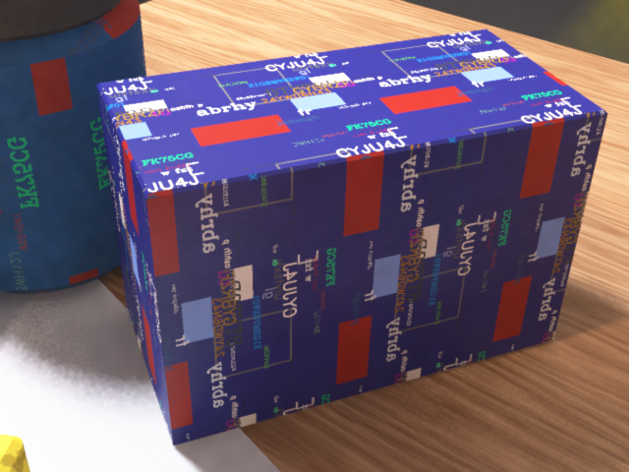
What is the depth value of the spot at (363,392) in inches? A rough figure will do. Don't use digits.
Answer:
ten inches
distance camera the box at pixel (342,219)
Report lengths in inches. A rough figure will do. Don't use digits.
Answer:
eight inches
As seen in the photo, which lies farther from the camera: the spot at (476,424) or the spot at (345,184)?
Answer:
the spot at (476,424)
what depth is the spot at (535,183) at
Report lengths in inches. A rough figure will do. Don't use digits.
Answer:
nine inches
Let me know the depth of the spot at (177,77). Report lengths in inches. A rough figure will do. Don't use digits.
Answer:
nine inches
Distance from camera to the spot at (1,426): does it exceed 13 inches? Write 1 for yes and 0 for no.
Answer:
0
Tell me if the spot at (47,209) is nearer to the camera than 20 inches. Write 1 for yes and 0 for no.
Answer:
1
